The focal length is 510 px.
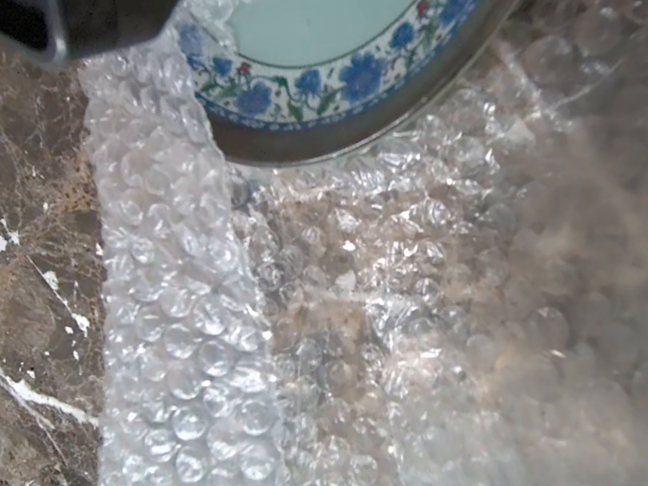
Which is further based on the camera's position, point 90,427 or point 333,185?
point 90,427

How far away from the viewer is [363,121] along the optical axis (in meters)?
0.13

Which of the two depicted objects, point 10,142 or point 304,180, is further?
point 10,142

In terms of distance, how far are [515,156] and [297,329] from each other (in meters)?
0.08

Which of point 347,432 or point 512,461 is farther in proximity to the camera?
point 347,432

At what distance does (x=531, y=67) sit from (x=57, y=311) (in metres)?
0.21

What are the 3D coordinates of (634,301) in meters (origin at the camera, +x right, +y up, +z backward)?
(0.073, -0.013, -0.110)

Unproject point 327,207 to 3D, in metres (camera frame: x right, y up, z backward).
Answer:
(0.002, 0.009, -0.152)

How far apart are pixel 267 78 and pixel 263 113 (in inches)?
0.39

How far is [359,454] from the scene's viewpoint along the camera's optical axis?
6.27 inches

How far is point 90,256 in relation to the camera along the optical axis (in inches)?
8.43

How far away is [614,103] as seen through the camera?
10.7 cm

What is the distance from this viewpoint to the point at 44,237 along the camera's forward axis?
22.9cm

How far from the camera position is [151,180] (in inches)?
7.32

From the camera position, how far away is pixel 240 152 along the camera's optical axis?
5.75 inches

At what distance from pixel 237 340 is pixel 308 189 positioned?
58 millimetres

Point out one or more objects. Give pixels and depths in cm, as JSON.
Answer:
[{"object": "pale plate", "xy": [336, 25], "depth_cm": 13.7}]

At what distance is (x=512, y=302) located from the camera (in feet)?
0.41
